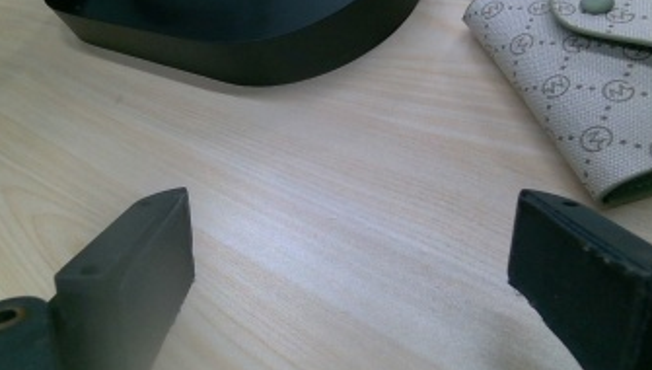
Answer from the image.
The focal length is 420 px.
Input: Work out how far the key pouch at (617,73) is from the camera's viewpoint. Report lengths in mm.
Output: Maybe 142 mm.
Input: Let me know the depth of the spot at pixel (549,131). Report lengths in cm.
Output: Maybe 15.2 cm.
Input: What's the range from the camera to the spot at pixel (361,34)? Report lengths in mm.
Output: It's about 203 mm away.
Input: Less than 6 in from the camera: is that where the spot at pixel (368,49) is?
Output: No
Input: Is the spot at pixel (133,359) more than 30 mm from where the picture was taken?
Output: Yes
